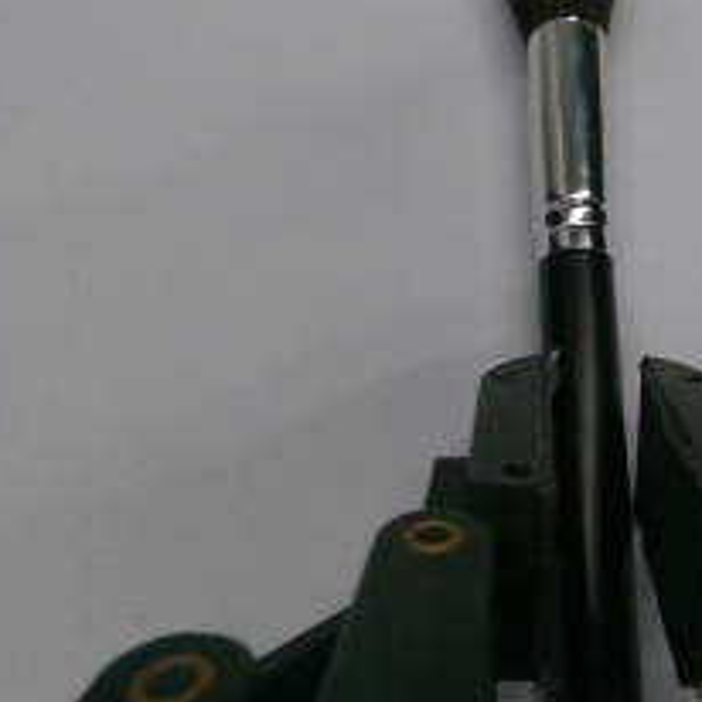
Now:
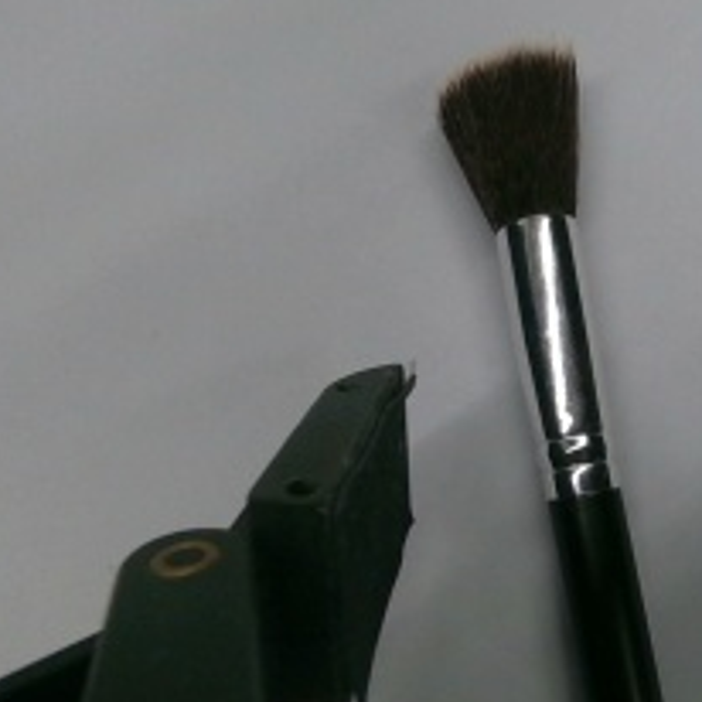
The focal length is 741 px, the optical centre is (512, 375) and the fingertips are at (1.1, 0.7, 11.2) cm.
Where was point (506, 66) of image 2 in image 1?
out of view
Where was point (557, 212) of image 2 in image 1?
[589, 21]
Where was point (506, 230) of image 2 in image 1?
[538, 31]
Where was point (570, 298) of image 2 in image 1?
[590, 89]
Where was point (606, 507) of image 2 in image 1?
[595, 263]
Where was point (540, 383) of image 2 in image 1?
[548, 149]
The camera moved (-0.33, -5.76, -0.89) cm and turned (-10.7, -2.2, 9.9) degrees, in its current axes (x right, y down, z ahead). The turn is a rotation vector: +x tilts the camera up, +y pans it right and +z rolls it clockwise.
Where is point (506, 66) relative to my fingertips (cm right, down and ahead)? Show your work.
In image 1: out of view, so can't triangulate
Depth by eye: about 11.2 cm
Right of the camera = (x - centre x) * depth / focal length = (506 - 512) * 11.2 / 741 = -0.1 cm
Down from the camera = (y - centre y) * depth / focal length = (66 - 375) * 11.2 / 741 = -4.7 cm
Offset = (right, down, depth) - fingertips = (-0.1, -4.7, 11.2) - (1.1, 0.7, 11.2) = (-1.2, -5.4, 0.0) cm
Between the fingers? no
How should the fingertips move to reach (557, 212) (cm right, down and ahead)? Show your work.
In image 1: (589, 21)
Lens distortion: small
Corrected for the turn = (589, 21) rotated by (10.7, 2.2, -9.9) degrees = (546, -181)
Parallax in y = -181 - 212 = -393 px
Pixels from centre = -181 - 375 = -556 px
Depth = (focal length * move down - pixels from centre * move ahead) / parallax = (741 * (-5.76) - (-556) * (-0.89)) / (-393) = (-4268.16 - 494.84) / (-393) = -4763 / (-393) = 12.1 cm
Right of the camera = (x - centre x) * depth / focal length = (557 - 512) * 12.1 / 741 = 0.7 cm
Down from the camera = (y - centre y) * depth / focal length = (212 - 375) * 12.1 / 741 = -2.7 cm
Offset = (right, down, depth) - fingertips = (0.7, -2.7, 12.1) - (1.1, 0.7, 11.2) = (-0.4, -3.4, 0.9) cm
Between the fingers? no
